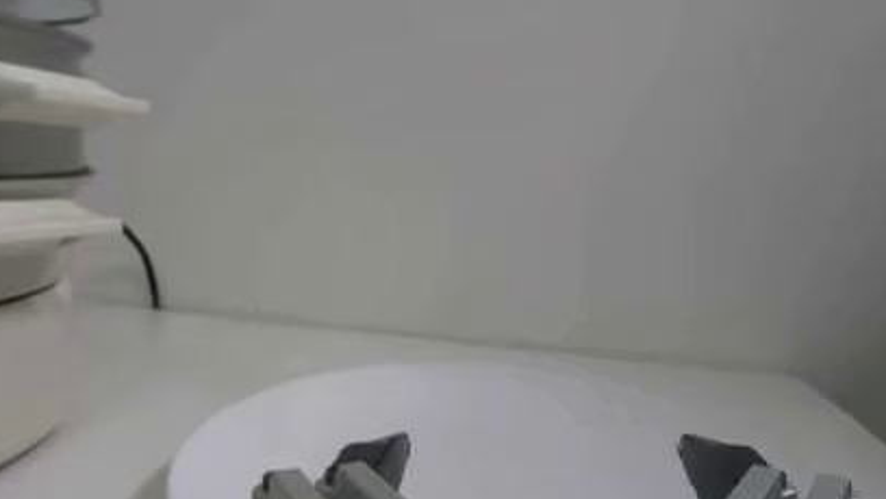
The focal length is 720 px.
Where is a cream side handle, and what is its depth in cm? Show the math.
Location: (29, 90)
Endpoints: (31, 124), (39, 70)
Apparent span = √((39 - 31)² + (124 - 70)²) = 55 px
Actual span ≈ 2.3 cm
Depth = focal length × actual span / apparent span = 720 × 2.3 / 55 = 30.1 cm
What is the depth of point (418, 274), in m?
0.695
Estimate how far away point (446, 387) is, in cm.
48.5
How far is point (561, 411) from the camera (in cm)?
48.7
